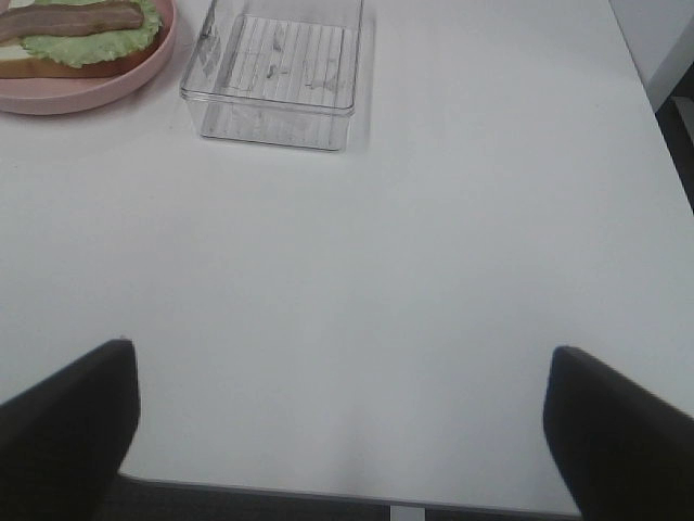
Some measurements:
(1) The lettuce at column 73, row 51 sits on which side of the fingers, left or right?
Solution: Left.
(2) The lettuce at column 73, row 51: still ahead of the fingertips after they advance 0.2 m in the direction they face? (Y/N)
Solution: Y.
